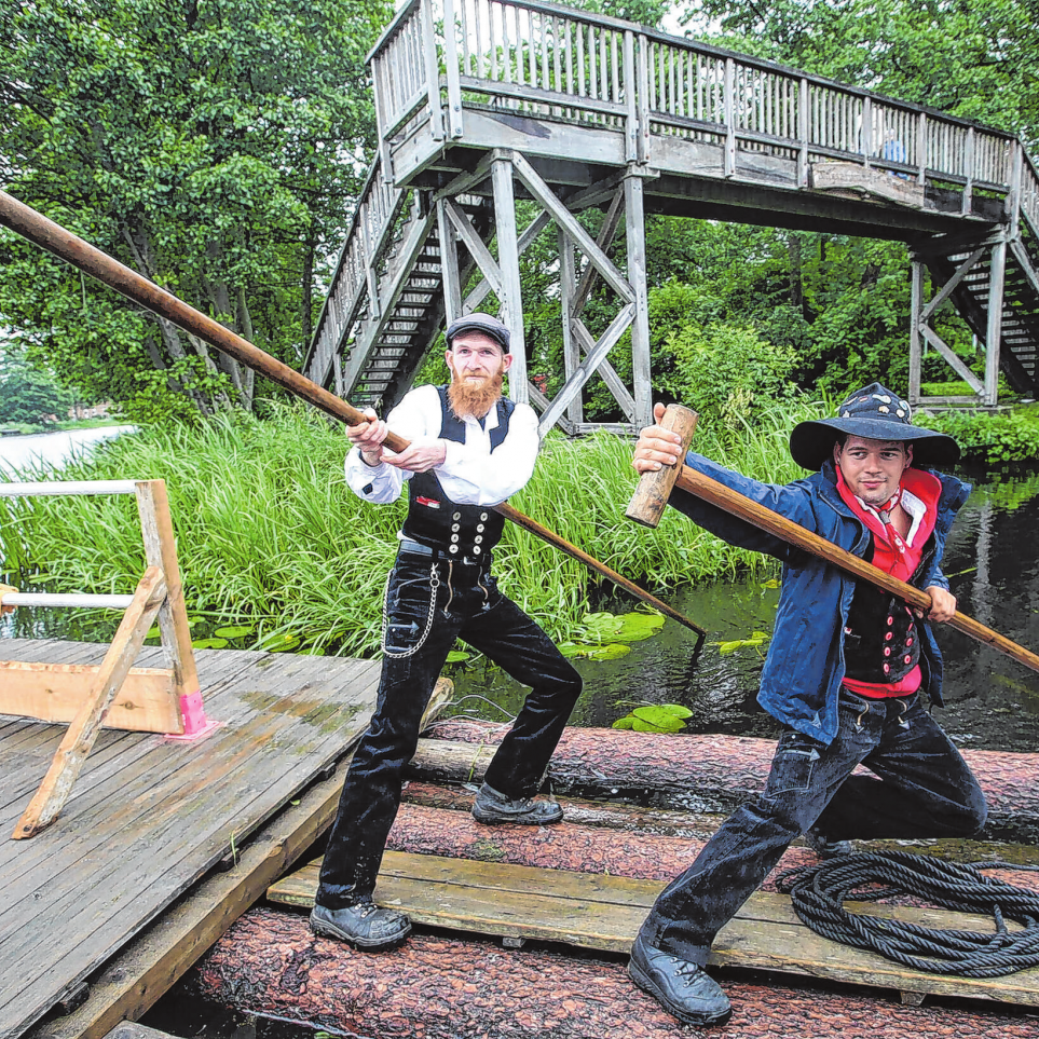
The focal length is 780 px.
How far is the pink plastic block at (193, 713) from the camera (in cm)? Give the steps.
Edge pixels: (201, 692), (166, 739)
True size: about 25.5 cm
Size in the image = sqrt((201 - 166)^2 + (739 - 692)^2) = 59 px
Depth = focal length * true size / size in the image = 780 * 25.5 / 59 = 337.1 cm
